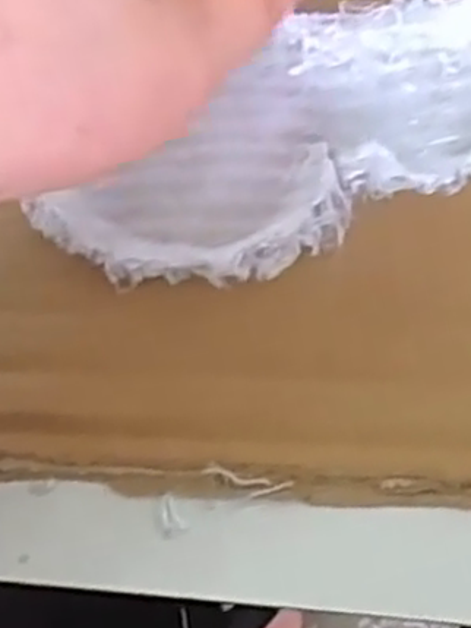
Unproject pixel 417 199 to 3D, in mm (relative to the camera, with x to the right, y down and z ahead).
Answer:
(45, -28, 240)

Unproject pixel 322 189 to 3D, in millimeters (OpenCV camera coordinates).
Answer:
(21, -29, 234)

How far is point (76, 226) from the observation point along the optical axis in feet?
0.776

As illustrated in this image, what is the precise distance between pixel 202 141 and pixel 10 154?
3.37 inches

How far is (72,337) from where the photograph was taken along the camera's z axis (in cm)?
24.2

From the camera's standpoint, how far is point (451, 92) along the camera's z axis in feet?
0.810

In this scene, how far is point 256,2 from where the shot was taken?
0.198m

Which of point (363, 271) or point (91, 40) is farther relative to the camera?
point (363, 271)

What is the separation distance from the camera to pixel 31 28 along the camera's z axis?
165 mm

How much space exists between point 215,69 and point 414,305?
7.6cm

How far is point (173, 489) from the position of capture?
0.229 meters

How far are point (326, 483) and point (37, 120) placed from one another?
0.106 metres

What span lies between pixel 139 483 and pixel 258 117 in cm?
9.5

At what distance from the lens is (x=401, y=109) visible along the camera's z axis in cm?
24.8

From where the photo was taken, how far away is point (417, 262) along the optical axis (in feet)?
0.773

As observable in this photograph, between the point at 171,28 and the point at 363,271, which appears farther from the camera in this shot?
the point at 363,271

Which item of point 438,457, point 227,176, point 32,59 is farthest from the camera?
point 227,176

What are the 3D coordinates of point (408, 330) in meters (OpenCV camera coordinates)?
(0.041, 0.004, 0.229)

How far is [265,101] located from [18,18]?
0.096 metres

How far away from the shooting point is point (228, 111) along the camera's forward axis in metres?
0.248

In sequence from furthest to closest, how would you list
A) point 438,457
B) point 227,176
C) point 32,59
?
point 227,176, point 438,457, point 32,59

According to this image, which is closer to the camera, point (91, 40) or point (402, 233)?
point (91, 40)

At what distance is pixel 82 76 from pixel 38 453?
9.8cm
